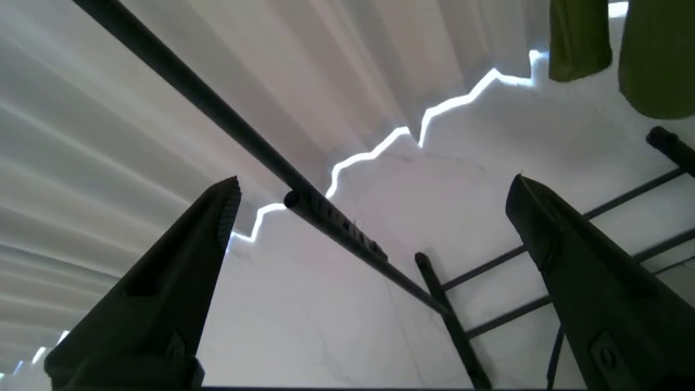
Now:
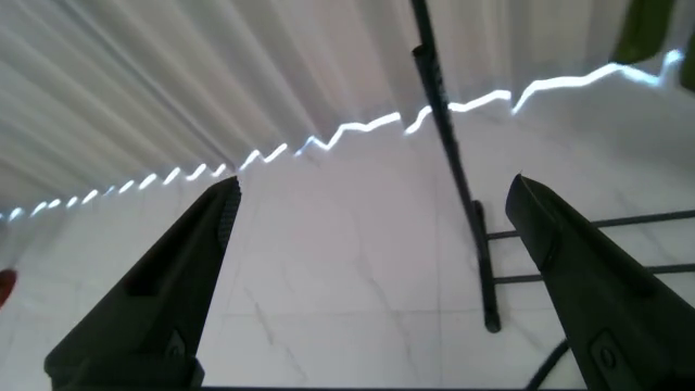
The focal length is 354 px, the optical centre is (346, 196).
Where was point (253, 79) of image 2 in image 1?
[143, 203]
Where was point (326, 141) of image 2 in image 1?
[248, 233]
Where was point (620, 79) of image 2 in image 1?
[501, 87]
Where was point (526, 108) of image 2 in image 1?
[429, 137]
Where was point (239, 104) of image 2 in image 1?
[138, 231]
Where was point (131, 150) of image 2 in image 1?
[30, 317]
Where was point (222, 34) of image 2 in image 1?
[86, 173]
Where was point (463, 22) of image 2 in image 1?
[338, 82]
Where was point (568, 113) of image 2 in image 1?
[468, 132]
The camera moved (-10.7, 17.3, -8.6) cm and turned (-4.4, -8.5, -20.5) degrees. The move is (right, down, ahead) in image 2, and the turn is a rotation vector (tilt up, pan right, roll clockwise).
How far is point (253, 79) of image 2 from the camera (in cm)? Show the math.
Match in image 1: (143, 203)
Lens distortion: small
Without the rotation = (143, 203) rotated by (4.4, 8.5, 20.5) degrees = (220, 118)
Shift in y = 118 - 79 = 39 px
Pixels from centre = 118 - 196 = -78 px
Depth = (focal length * move down - pixels from centre * move ahead) / shift = (354 * 17.3 - (-78) * (-8.6)) / 39 = (6124.2 - 670.8) / 39 = 5453.4 / 39 = 139.8 cm
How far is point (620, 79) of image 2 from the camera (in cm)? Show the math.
Match in image 1: (501, 87)
Lens distortion: small
Without the rotation = (501, 87) rotated by (4.4, 8.5, 20.5) degrees = (610, 125)
Shift in y = 125 - 79 = 46 px
Pixels from centre = 125 - 196 = -71 px
Depth = (focal length * move down - pixels from centre * move ahead) / shift = (354 * 17.3 - (-71) * (-8.6)) / 46 = (6124.2 - 610.6) / 46 = 5513.6 / 46 = 119.9 cm
